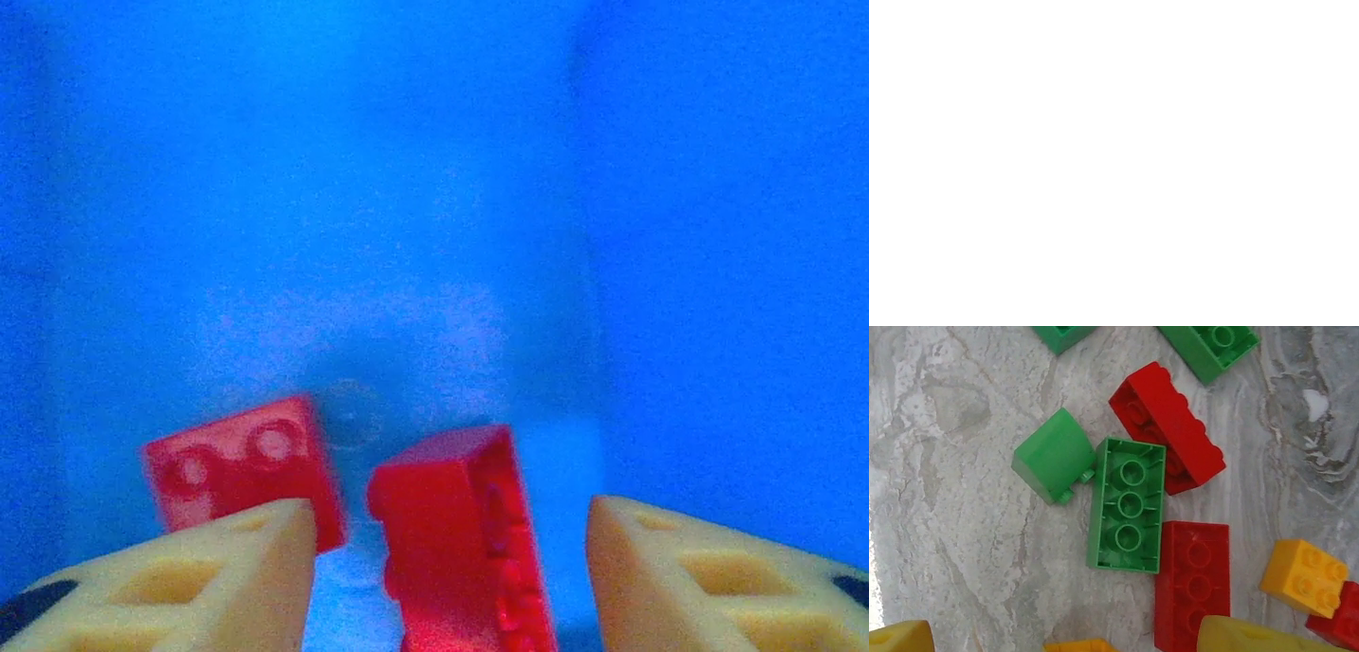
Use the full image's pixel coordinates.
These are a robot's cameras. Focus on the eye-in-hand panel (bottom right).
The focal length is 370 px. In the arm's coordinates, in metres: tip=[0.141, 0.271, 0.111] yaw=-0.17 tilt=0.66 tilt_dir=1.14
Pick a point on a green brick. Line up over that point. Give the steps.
Green brick: at (1125, 505)
Where the gripper would land: (1028, 602)
Error right in the image: about 0.047 m
Error up in the image: about 0.048 m
Image right, in the arm's axes = (cos(yaw), sin(yaw)) = (cos(-0.17), sin(-0.17)) = (0.986, -0.169)
Image up, in the arm's axes = (-sin(yaw), cos(yaw)) = (0.169, 0.986)
Move = error right * image right + error up * image up = 0.047 * (0.986, -0.169) + 0.048 * (0.169, 0.986) = (0.054, 0.039) m
New position = tip + move = (0.141, 0.271) + (0.054, 0.039) = (0.195, 0.310) m
Length of the move = sqrt(0.054^2 + 0.039^2) = 0.067 m
Lined up before moving (within 0.02 m)? 0.067 >= 0.02, so no
